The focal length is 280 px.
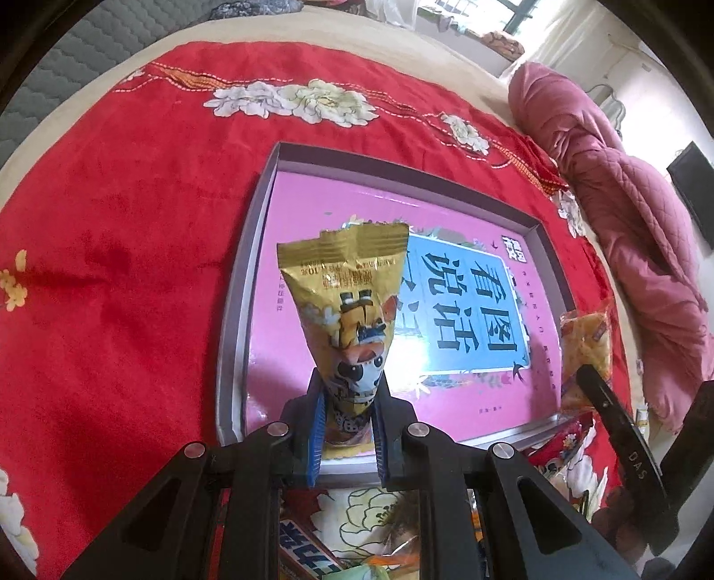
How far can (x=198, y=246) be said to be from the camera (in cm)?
15.5

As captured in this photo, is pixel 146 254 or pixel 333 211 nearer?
pixel 146 254

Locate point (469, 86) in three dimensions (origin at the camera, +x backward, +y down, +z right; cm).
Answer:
(-59.0, -67.9, 36.6)

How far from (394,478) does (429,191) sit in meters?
0.24

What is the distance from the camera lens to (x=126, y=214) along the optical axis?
0.14 m

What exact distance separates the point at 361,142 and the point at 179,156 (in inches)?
7.15

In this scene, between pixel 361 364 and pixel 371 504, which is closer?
pixel 361 364

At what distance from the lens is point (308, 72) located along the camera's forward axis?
0.971 feet

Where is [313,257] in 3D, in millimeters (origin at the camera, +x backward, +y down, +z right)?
(-66, -12, -9)

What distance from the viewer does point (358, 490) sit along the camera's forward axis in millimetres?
127

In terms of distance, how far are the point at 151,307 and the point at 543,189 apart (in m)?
0.57

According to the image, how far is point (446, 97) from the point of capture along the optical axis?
0.40 meters

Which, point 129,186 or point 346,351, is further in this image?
point 129,186

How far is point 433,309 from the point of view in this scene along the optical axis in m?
0.19

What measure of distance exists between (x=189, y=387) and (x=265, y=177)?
0.14 metres

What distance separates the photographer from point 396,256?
67 mm

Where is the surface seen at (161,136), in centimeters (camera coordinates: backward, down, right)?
(-17.9, -16.3, -18.3)

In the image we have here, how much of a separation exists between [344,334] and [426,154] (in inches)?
11.40

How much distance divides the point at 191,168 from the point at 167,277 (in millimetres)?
100

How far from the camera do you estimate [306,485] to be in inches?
2.50

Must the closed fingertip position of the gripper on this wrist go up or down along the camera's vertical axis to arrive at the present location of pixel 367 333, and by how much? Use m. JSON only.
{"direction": "up", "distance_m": 0.027}

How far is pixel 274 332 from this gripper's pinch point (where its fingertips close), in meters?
0.05

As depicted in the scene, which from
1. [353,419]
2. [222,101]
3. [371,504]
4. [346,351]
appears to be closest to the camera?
[346,351]

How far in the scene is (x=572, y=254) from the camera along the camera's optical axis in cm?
33.0

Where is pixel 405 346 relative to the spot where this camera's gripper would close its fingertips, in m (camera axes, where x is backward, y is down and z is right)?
(-0.044, -0.008, 0.035)

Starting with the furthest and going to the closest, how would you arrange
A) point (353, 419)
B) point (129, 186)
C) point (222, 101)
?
point (222, 101) → point (129, 186) → point (353, 419)

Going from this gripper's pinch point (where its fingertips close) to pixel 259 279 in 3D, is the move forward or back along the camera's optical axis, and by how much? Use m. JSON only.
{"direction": "forward", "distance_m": 0.032}
